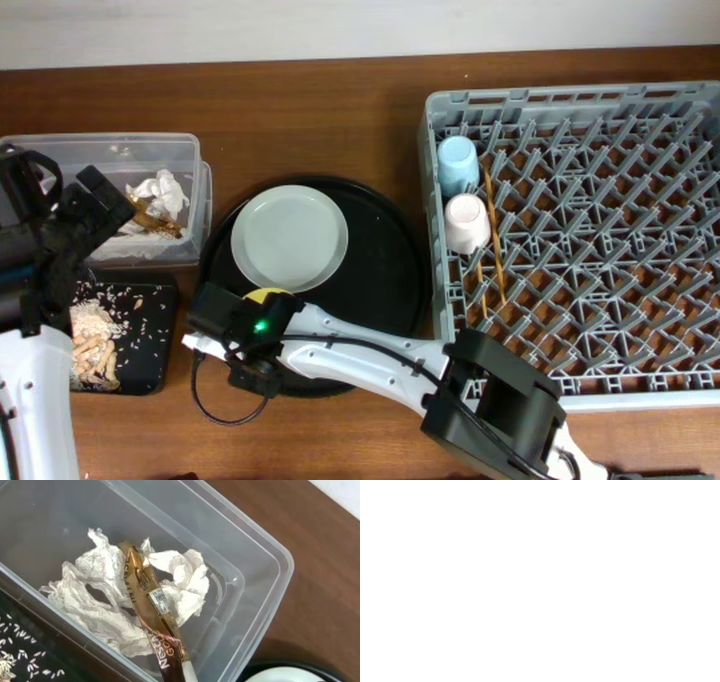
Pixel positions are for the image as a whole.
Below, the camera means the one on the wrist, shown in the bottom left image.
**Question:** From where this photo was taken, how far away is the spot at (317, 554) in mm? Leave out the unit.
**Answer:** 482

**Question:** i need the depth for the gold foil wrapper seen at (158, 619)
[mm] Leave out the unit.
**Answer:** 335

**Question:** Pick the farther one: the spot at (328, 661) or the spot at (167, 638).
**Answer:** spot at (328, 661)

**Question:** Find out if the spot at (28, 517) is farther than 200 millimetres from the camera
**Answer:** yes

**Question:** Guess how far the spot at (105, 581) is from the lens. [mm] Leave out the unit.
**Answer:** 351

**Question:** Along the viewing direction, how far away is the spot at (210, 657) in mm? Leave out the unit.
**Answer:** 358

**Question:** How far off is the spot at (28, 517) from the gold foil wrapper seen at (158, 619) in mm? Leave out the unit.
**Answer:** 190

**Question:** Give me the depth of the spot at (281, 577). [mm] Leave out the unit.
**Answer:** 326

